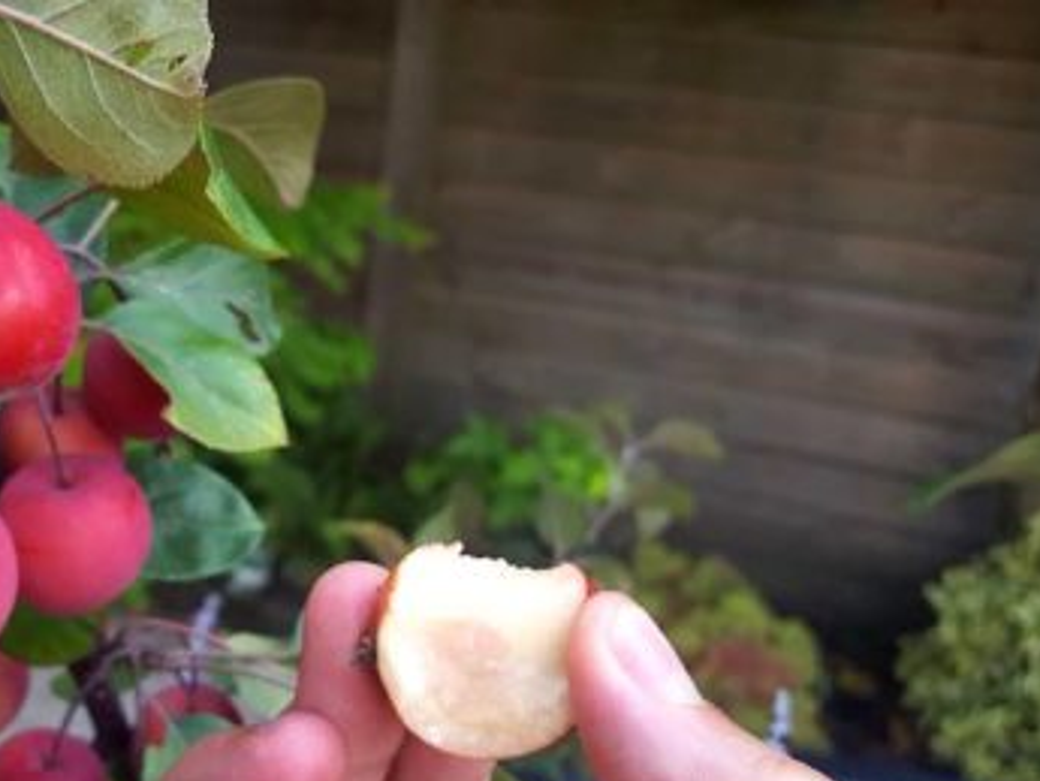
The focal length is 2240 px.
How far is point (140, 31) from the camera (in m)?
0.323
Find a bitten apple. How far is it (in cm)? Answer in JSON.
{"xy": [477, 649], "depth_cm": 36.3}
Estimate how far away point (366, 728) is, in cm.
36.8
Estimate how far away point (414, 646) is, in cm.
35.8
